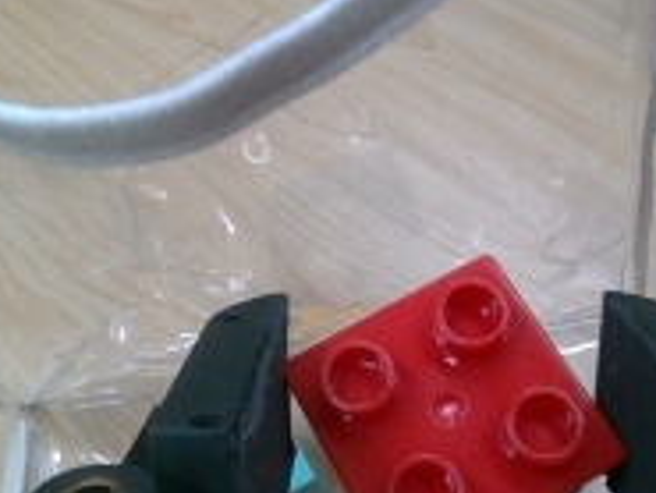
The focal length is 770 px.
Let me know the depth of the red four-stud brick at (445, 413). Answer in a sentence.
Measured from the camera, the red four-stud brick at (445, 413) is 9.2 cm away.
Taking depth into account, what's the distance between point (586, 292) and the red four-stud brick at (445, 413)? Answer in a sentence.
The distance separating point (586, 292) and the red four-stud brick at (445, 413) is roughly 22.2 cm.
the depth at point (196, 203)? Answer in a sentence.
Point (196, 203) is at a depth of 35.7 cm.
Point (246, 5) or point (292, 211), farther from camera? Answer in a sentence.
In this photo, of point (246, 5) and point (292, 211), the more distant one is point (246, 5).
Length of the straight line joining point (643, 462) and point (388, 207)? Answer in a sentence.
The actual distance between point (643, 462) and point (388, 207) is close to 25.9 cm.
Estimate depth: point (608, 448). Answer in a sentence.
Point (608, 448) lies at roughly 8.8 cm from the camera.
